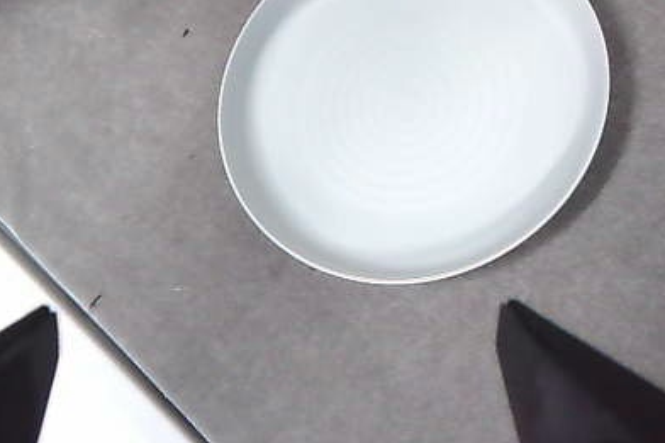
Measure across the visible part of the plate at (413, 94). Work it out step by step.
Actual span ≈ 18.4 cm
Edges: (219, 100), (608, 100)
Apparent span = 608 - 219 = 389 px
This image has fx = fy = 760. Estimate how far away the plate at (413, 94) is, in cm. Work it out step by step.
Depth = focal length * actual span / apparent span = 760 * 18.4 / 389 = 35.9 cm
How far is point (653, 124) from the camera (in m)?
0.33
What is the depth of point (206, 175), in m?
0.41
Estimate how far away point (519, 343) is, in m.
0.11
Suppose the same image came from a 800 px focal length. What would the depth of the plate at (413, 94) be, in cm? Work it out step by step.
Depth = focal length * actual span / apparent span = 800 * 18.4 / 389 = 37.8 cm
